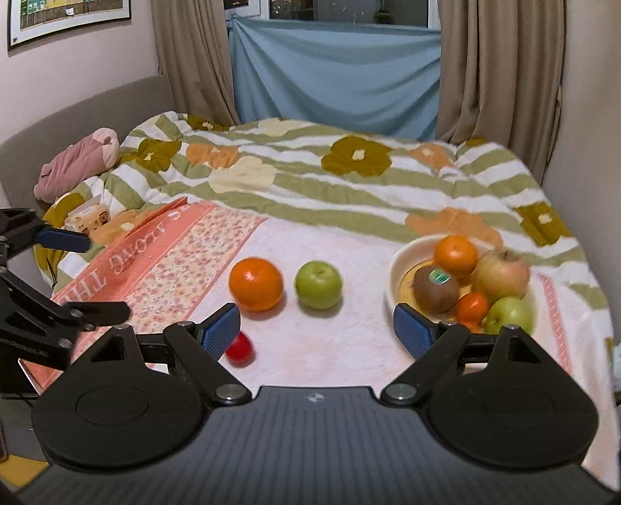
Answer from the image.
**Say whether the spot at pixel <346, 264> is located less than 22 cm from the camera that shot this. (Y/N)**
N

**whats closer to the camera the spot at pixel <145, 45> or the spot at pixel <151, 225>**
It's the spot at pixel <151, 225>.

**i need the depth for the spot at pixel <437, 257>**
33.8 cm, roughly.

**Which has more distance from the camera: the spot at pixel <521, 82> or the spot at pixel <359, 95>?**
The spot at pixel <359, 95>, I'd say.

